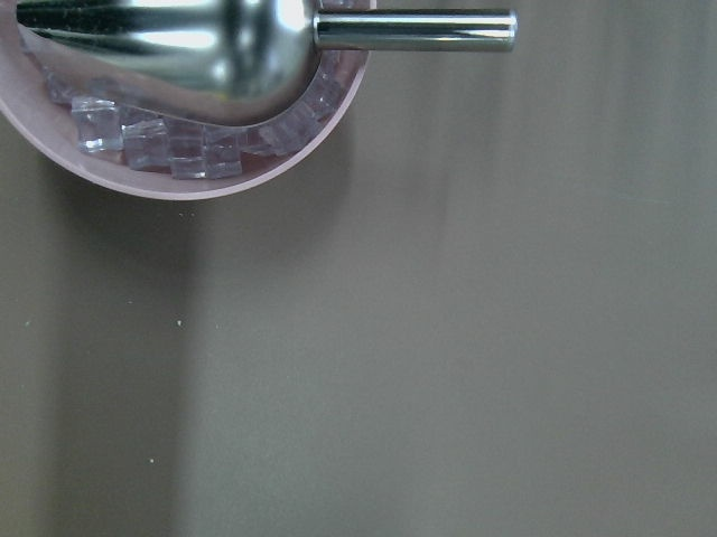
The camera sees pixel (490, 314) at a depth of 0.384 metres.
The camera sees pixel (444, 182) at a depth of 0.374 metres.
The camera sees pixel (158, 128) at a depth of 0.296 metres.
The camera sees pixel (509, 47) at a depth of 0.246 metres.
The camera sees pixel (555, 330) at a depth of 0.391 metres.
